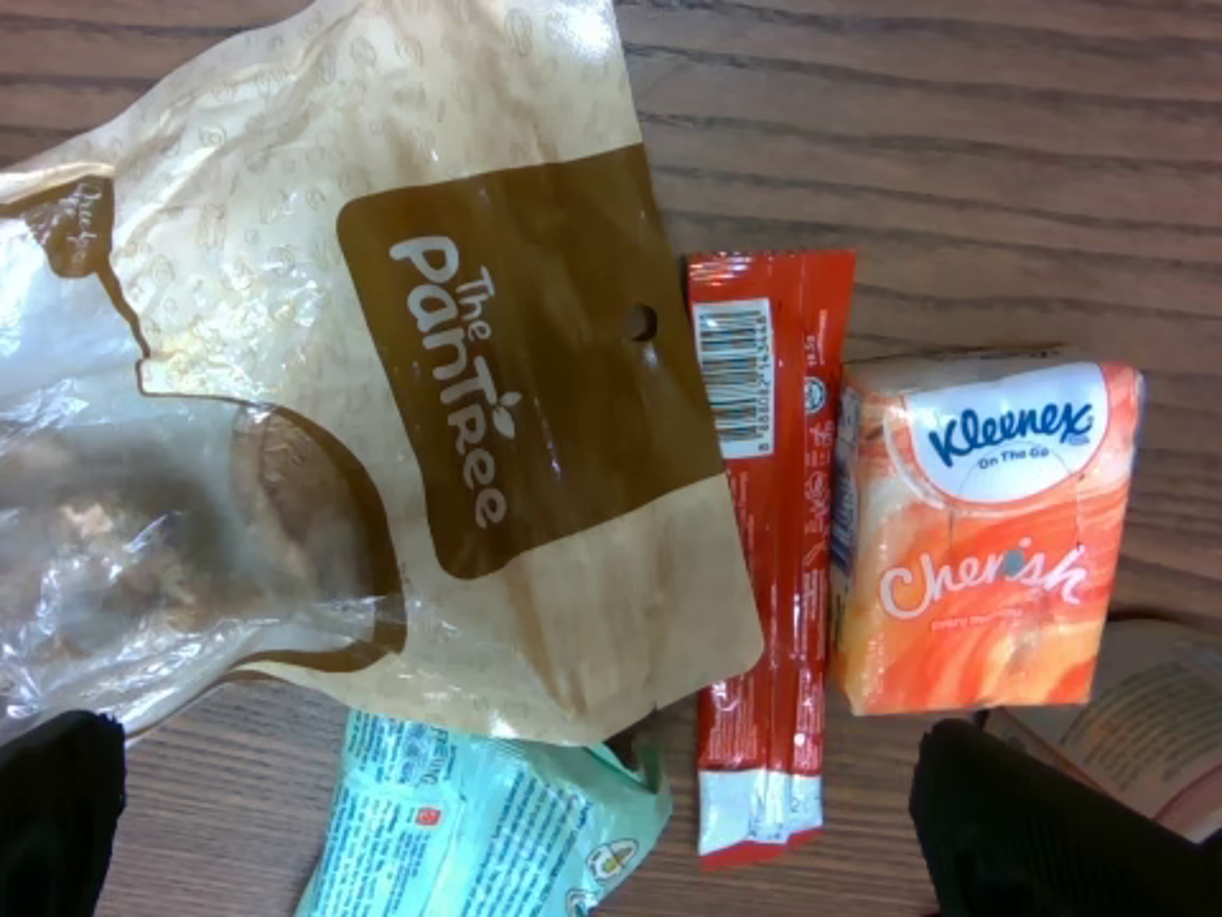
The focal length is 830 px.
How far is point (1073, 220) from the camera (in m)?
0.168
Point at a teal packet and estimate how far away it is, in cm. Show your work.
Pixel: (477, 829)
Endpoints: (333, 814), (652, 850)
Apparent size = √((652 - 333)² + (850 - 814)²) = 321 px
Physical size ≈ 7.4 cm
Distance = focal length · physical size / apparent size = 830 · 7.4 / 321 = 19.1 cm
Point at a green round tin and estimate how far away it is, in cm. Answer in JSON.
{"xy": [1218, 762], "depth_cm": 15.2}
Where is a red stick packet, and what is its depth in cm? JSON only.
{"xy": [765, 533], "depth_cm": 17.9}
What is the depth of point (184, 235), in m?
0.149
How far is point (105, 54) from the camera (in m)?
0.159
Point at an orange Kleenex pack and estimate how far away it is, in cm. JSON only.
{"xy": [989, 533], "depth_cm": 16.2}
